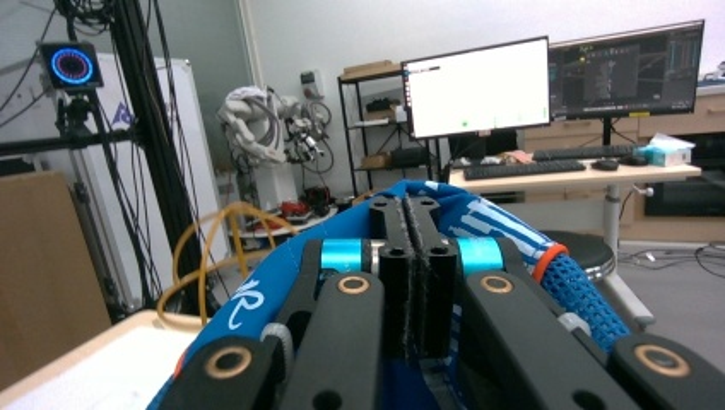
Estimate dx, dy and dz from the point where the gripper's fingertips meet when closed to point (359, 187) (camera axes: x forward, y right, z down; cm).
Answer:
(353.5, -2.3, -19.5)

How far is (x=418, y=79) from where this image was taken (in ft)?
5.550

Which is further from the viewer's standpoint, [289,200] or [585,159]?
[289,200]

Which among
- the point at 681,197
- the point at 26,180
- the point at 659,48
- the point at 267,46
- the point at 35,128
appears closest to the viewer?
the point at 659,48

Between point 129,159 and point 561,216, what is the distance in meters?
1.951

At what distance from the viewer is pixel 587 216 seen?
1.726 metres

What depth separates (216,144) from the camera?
11.039 feet

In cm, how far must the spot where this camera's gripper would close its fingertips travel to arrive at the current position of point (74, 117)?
139.1

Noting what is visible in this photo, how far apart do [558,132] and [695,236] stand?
0.948 metres

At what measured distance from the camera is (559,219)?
1.734 meters

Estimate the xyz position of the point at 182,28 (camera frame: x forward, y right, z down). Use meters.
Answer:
(3.079, -1.496, -1.487)

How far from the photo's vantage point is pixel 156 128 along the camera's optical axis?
4.424ft

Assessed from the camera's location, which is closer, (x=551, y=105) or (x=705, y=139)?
(x=551, y=105)

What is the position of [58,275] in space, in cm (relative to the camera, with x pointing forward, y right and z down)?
(171.9, -141.1, 32.6)

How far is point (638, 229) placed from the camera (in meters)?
2.201

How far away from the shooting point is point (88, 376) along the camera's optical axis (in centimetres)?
55.4

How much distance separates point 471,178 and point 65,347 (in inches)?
79.48

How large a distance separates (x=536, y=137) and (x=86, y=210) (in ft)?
8.323

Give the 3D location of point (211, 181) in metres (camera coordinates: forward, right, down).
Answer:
(2.493, -1.010, -0.163)

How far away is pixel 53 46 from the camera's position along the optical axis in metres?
1.026

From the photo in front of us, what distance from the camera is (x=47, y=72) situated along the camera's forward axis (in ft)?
3.395

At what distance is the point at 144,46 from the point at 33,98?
1031 millimetres

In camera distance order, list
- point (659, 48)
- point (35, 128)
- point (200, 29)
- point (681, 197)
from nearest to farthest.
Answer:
point (659, 48) → point (35, 128) → point (681, 197) → point (200, 29)

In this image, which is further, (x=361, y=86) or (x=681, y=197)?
(x=361, y=86)

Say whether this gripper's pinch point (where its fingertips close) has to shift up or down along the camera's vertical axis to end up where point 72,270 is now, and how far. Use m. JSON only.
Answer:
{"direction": "down", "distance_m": 0.303}

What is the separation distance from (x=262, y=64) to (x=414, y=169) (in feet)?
6.177

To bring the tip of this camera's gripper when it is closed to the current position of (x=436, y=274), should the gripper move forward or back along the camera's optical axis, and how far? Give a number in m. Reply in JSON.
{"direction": "back", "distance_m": 0.028}
